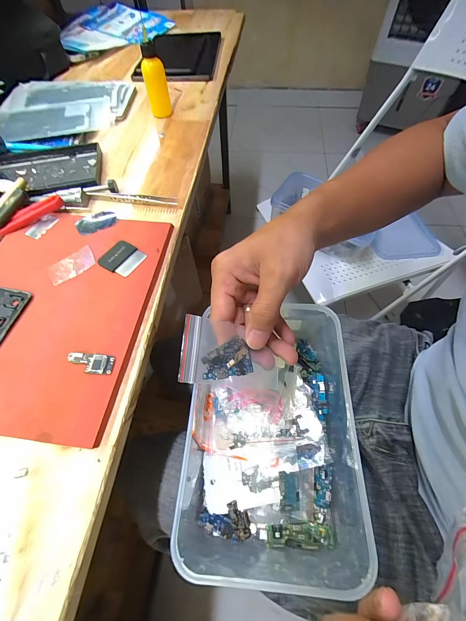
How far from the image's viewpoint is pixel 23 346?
23.8 centimetres

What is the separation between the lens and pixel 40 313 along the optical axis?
0.848ft

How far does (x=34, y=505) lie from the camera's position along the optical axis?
0.190 metres

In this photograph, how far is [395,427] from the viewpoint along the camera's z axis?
0.304m

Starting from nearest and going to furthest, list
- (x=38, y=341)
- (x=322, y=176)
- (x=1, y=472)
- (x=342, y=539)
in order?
(x=1, y=472), (x=38, y=341), (x=342, y=539), (x=322, y=176)

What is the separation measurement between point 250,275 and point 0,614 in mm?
266

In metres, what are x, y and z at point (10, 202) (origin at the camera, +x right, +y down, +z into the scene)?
(-0.262, -0.127, 0.312)

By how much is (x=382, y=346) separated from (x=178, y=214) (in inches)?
13.07

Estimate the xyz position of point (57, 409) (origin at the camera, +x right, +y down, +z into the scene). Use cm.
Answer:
(-14.3, 8.1, 21.6)

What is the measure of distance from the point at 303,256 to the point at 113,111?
0.446 metres

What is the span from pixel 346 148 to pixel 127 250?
1676 millimetres

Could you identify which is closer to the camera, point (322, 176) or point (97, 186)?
point (97, 186)

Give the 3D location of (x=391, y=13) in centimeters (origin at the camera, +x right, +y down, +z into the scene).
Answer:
(68.2, -128.0, 114.0)

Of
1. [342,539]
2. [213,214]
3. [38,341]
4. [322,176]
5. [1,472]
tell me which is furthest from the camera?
[322,176]

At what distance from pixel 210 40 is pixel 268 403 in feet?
2.516

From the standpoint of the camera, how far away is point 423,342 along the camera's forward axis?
373 millimetres

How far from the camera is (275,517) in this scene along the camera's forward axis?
26.9 centimetres

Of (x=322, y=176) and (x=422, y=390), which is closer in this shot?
(x=422, y=390)

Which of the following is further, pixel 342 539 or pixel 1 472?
pixel 342 539

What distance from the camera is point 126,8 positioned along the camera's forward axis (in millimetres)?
606

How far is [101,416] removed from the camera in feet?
0.709

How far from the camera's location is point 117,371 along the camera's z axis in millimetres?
233

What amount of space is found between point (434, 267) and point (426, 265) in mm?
16
